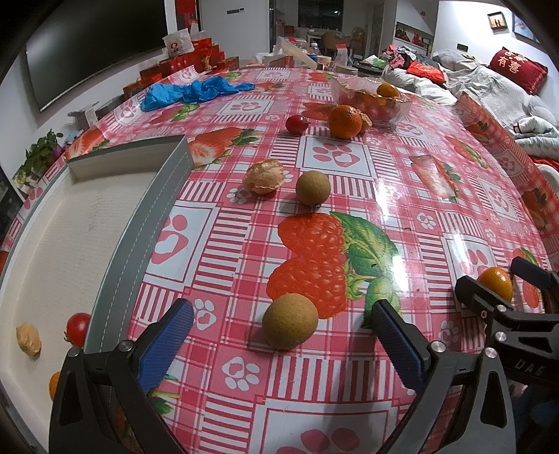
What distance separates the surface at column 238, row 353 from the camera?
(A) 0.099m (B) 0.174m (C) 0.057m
(A)

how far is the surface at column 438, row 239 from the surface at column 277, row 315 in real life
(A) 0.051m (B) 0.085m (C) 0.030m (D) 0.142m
(D)

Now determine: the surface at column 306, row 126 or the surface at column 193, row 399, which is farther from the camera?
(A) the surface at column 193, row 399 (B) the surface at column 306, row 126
(B)

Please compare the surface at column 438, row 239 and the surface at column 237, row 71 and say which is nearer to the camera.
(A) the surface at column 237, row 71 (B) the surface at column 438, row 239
(B)

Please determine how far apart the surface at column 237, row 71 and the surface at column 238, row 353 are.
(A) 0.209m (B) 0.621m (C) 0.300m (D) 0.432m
(B)

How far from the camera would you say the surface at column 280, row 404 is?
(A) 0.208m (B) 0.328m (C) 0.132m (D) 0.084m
(D)

